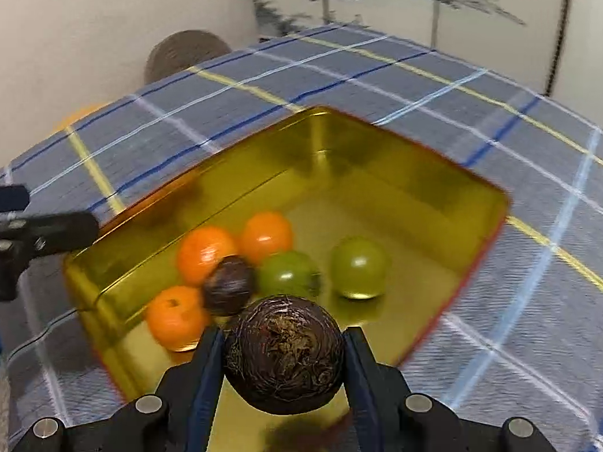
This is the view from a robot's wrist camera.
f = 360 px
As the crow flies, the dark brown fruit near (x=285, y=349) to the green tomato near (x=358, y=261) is 4 in.
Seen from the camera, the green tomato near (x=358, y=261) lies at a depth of 7 in.
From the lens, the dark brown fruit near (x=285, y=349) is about 4 in away.
